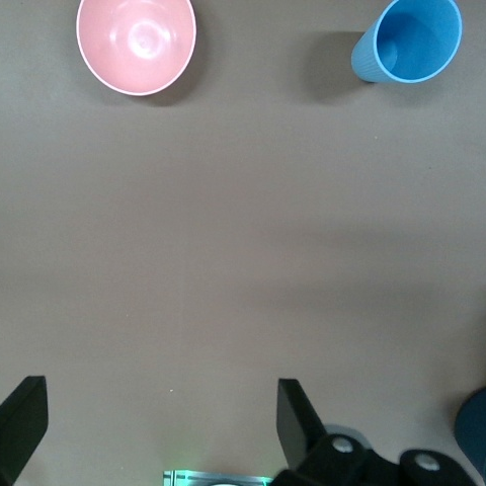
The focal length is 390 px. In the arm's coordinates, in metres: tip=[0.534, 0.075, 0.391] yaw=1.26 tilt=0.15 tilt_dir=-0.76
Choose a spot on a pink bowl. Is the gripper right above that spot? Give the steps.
Pink bowl: at (136, 43)
Going straight down, the gripper lands at: (199, 217)
Error right in the picture ≈ -0.075 m
Error up in the picture ≈ 0.222 m
Picture right, in the arm's axes = (cos(yaw), sin(yaw)) = (cos(1.26), sin(1.26)) = (0.306, 0.952)
Picture up, in the arm's axes = (-sin(yaw), cos(yaw)) = (-0.952, 0.306)
Move = error right × picture right + error up × picture up = -0.075 × (0.306, 0.952) + 0.222 × (-0.952, 0.306) = (-0.234, -0.003) m
Goal = tip + move = (0.534, 0.075) + (-0.234, -0.003) = (0.300, 0.072) m
Distance to move = √((-0.234)² + (-0.003)²) = 0.234 m
Lined up (within 0.02 m)? 0.234 ≥ 0.02, so no
